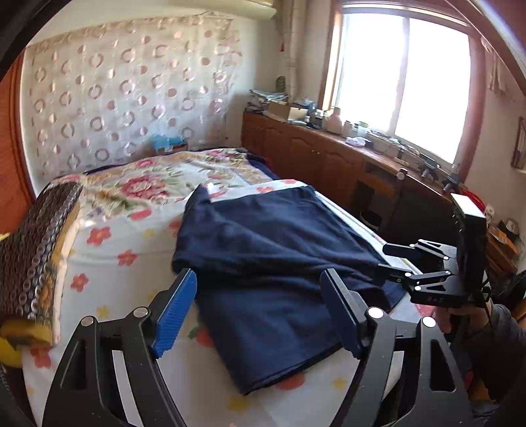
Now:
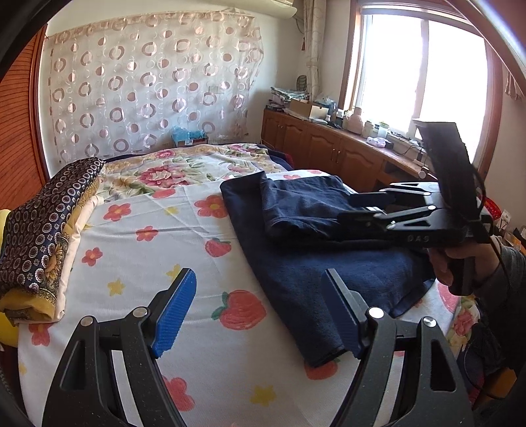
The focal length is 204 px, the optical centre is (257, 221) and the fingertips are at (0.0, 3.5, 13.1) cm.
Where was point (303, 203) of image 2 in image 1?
[276, 218]
